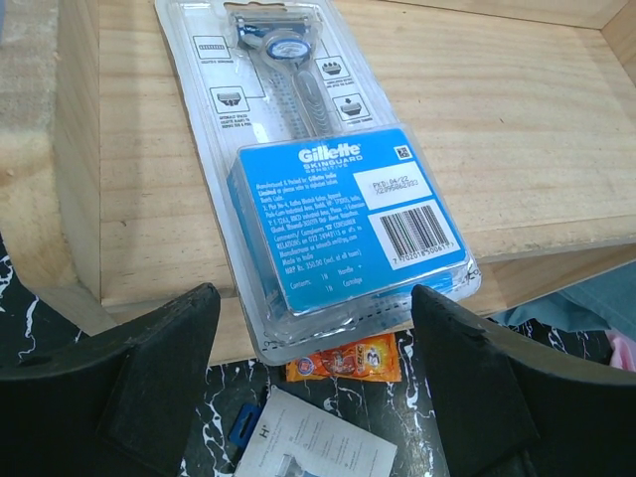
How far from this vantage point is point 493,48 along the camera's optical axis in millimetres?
264

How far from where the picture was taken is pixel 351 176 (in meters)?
0.16

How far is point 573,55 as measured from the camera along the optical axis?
289 millimetres

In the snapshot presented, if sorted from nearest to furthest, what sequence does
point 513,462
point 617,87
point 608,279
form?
point 513,462 → point 617,87 → point 608,279

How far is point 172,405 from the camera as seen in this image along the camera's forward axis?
10.4cm

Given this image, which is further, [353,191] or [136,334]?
[353,191]

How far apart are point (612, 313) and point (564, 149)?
0.46m

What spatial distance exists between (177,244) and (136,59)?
0.319ft

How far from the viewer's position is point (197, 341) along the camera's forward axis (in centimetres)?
12.5

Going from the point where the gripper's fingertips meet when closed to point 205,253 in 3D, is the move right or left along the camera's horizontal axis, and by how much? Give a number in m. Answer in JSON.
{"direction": "left", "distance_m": 0.044}

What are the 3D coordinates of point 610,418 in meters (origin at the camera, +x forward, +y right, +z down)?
(0.052, 0.039, 0.024)

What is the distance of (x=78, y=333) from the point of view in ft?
1.66

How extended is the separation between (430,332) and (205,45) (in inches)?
6.69

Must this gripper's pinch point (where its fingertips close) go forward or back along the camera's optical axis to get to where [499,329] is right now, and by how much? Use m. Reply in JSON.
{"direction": "back", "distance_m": 0.051}

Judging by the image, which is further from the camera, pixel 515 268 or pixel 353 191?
pixel 515 268

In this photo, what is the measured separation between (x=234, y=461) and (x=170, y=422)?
1.510 feet

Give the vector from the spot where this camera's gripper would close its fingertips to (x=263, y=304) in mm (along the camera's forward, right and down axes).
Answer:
(-5, -19, 4)

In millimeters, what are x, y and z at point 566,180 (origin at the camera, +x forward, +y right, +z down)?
(229, 148, -37)

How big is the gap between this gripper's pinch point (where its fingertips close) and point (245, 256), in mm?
30

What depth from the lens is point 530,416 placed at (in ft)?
0.22

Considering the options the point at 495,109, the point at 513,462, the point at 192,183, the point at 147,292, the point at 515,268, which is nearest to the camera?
the point at 513,462

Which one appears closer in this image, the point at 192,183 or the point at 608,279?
the point at 192,183

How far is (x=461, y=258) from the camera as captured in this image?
0.523 feet

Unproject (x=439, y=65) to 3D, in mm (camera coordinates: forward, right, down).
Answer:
(240, 75, -111)

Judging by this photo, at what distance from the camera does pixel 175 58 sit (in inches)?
7.20

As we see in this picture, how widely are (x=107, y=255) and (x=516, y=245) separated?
188 mm
